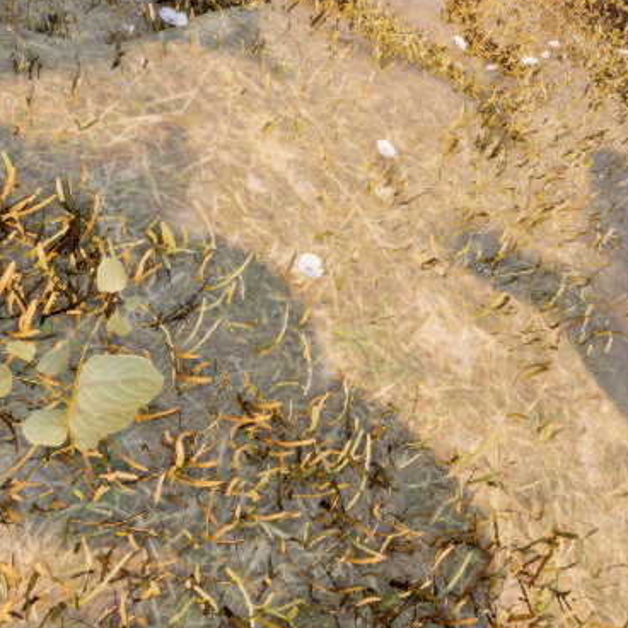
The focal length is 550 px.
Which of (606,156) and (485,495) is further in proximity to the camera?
(606,156)

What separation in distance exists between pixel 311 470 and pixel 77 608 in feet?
4.34

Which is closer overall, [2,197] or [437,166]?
[2,197]

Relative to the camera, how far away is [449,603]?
3717 millimetres

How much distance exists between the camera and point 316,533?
11.8ft

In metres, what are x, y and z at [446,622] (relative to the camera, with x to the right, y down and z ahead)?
(0.77, 1.73, 3.49)

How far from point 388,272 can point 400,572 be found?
210cm

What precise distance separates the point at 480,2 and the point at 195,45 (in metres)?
6.66

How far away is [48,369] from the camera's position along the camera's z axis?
2.27m

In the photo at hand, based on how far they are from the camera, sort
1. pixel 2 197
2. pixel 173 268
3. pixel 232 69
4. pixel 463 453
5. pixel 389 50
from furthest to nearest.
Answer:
pixel 389 50 > pixel 232 69 > pixel 463 453 > pixel 173 268 > pixel 2 197

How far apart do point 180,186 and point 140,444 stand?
196cm

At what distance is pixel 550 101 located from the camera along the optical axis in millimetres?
7630

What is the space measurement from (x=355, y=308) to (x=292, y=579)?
74.7 inches

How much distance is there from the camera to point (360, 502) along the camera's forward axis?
3771mm

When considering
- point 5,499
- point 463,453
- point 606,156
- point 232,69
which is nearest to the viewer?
point 5,499

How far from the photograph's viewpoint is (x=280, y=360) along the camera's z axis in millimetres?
3967

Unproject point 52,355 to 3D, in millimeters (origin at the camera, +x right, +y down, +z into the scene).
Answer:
(-1068, 152, 2318)

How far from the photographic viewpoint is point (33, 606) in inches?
116

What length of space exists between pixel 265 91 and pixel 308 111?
0.47m

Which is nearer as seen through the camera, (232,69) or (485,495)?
(485,495)

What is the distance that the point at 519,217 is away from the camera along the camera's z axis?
575 cm

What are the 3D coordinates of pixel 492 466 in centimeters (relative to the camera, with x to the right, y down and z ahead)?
(134, 110, 430)

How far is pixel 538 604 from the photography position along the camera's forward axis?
3.86m
